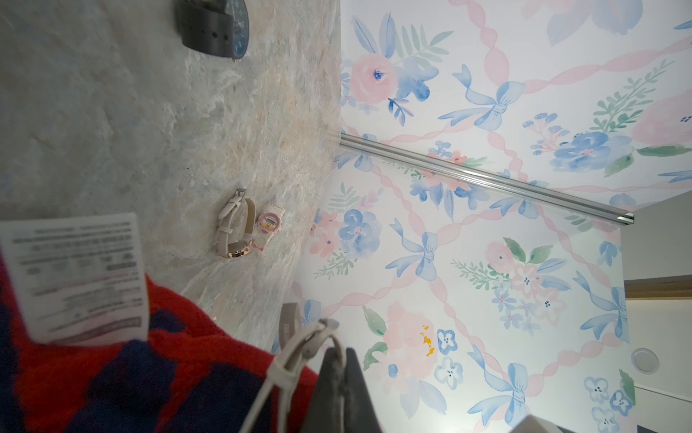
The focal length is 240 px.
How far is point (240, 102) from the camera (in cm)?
23.3
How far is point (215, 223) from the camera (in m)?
0.245
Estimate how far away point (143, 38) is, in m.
0.133
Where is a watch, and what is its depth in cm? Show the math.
Pixel: (231, 250)
Edge pixels: (232, 257), (239, 188)
Span in the image = √((239 - 232)² + (257 - 188)²) = 69 px
Real span ≈ 7.1 cm
Depth = focal length × real span / span in the image = 240 × 7.1 / 69 = 24.7 cm
